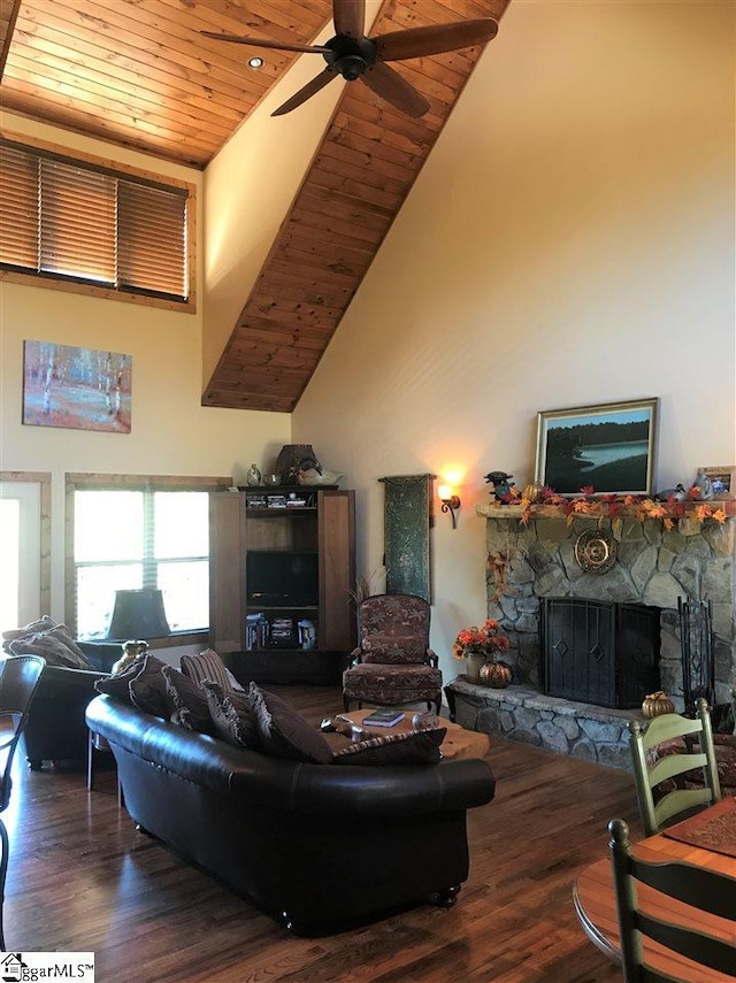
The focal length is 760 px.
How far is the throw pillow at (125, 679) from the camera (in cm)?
399.2
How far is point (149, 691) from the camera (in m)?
3.768
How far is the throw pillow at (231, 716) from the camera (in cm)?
329.5
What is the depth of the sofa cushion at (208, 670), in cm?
450.4
